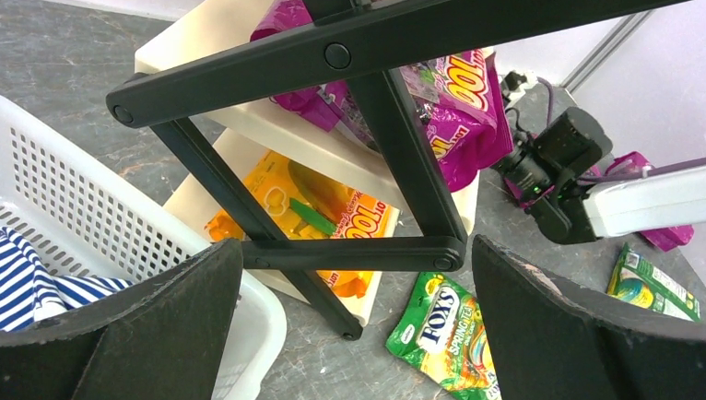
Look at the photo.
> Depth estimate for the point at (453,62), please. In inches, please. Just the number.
10.6
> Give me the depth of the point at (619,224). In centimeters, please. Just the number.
43.6
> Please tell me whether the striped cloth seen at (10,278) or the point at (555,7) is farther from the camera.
striped cloth seen at (10,278)
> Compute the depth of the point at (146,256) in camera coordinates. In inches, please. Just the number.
14.0
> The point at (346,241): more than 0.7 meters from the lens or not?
no
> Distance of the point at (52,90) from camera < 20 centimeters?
no
